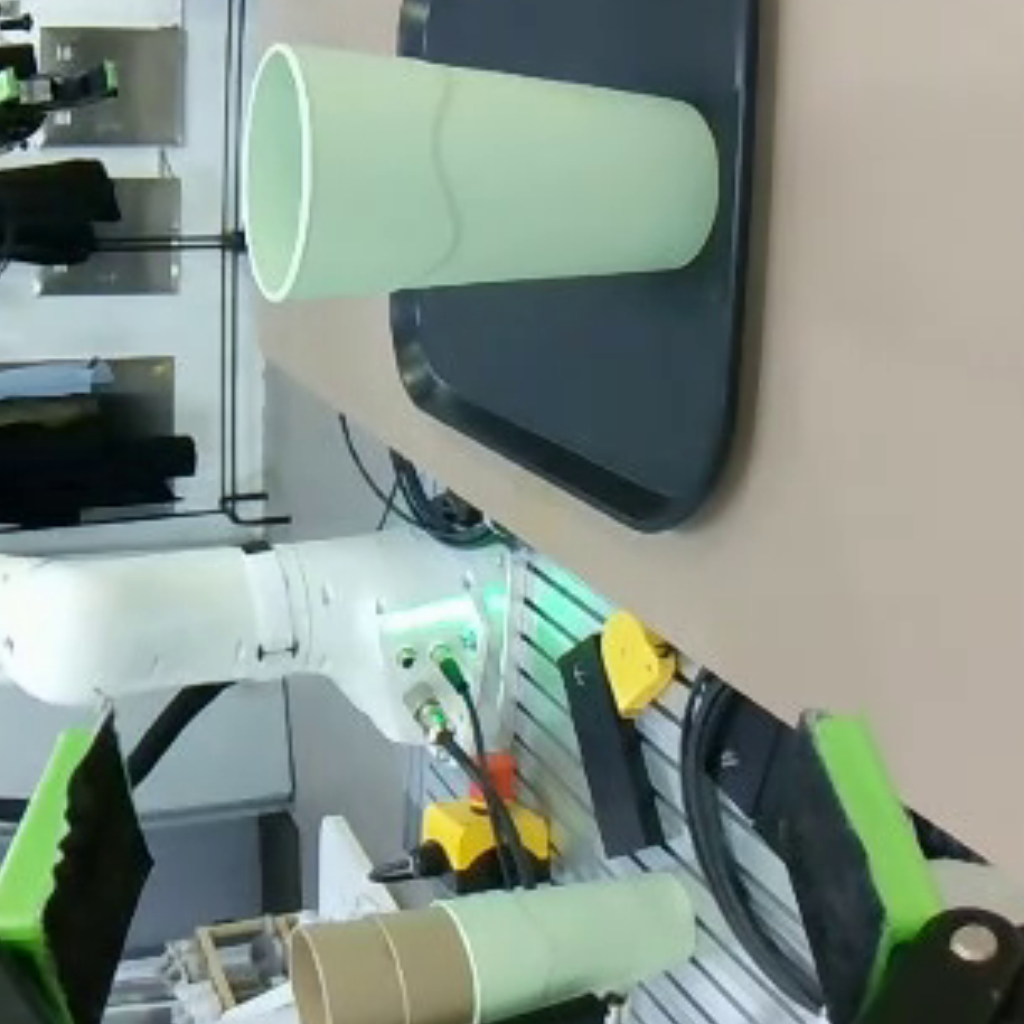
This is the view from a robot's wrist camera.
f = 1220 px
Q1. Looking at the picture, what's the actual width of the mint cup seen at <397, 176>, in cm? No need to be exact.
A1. roughly 7 centimeters

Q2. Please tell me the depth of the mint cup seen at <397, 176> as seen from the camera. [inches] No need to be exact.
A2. roughly 15 inches

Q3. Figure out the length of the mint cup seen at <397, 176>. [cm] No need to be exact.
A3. roughly 17 centimeters

